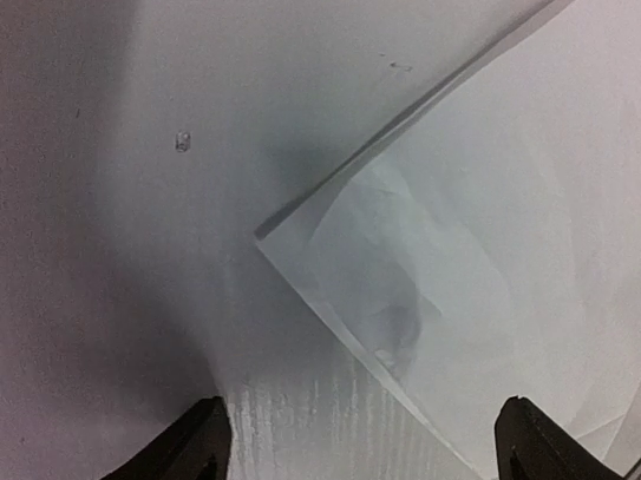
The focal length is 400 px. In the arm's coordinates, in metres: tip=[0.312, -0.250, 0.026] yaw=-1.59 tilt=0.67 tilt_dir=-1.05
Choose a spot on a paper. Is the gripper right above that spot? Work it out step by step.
Paper: at (530, 212)
Going straight down, the gripper lands at: (328, 385)
Error right in the picture ≈ 0.086 m
Error up in the picture ≈ 0.046 m
Picture right, in the arm's axes = (cos(yaw), sin(yaw)) = (cos(-1.59), sin(-1.59)) = (-0.019, -1.000)
Picture up, in the arm's axes = (-sin(yaw), cos(yaw)) = (1.000, -0.019)
Move = error right × picture right + error up × picture up = 0.086 × (-0.019, -1.000) + 0.046 × (1.000, -0.019) = (0.044, -0.087) m
Target = tip + move = (0.312, -0.250) + (0.044, -0.087) = (0.356, -0.337) m
Distance to move = √(0.044² + (-0.087)²) = 0.097 m
Lined up (within 0.02 m)? 0.097 ≥ 0.02, so no
